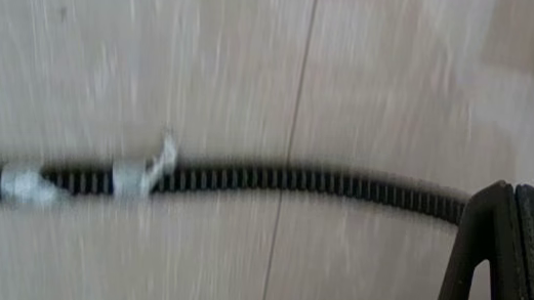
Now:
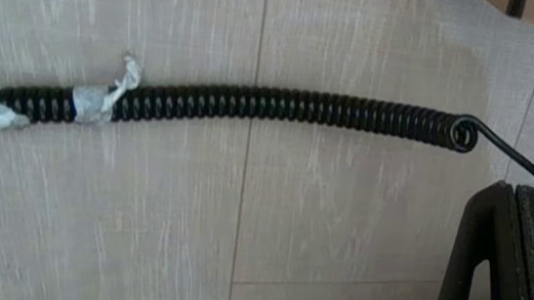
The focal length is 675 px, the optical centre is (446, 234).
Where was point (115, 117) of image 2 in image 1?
[152, 190]
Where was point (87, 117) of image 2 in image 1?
[125, 190]
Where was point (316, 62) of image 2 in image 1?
[347, 138]
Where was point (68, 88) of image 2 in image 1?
[108, 163]
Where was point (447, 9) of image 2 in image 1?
[478, 88]
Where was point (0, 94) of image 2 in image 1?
[44, 170]
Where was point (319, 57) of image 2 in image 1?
[350, 133]
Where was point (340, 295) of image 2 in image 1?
out of view
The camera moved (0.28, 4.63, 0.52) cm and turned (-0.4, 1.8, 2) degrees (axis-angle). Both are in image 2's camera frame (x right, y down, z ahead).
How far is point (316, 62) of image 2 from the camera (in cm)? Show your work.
Match in image 1: (347, 138)
Lens distortion: small
With the camera's turn undone = (347, 138) rotated by (0.4, -1.8, -2) degrees = (322, 137)
Disparity in y = 137 − 62 = 75 px
Pixels from centre = 137 − 234 = -97 px
Depth = (focal length × move down − pixels from centre × move ahead) / disparity = (675 × 4.63 − (-97) × 0.52) / 75 = (3125.25 − (-50.44)) / 75 = 3175.69 / 75 = 42.3 cm
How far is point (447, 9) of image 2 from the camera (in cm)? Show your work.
Match in image 1: (478, 88)
Lens distortion: small
With the camera's turn undone = (478, 88) rotated by (0.4, -1.8, -2) degrees = (452, 83)
Disparity in y = 83 − 9 = 74 px
Pixels from centre = 83 − 234 = -151 px
Depth = (focal length × move down − pixels from centre × move ahead) / disparity = (675 × 4.63 − (-151) × 0.52) / 74 = (3125.25 − (-78.52)) / 74 = 3203.77 / 74 = 43.3 cm
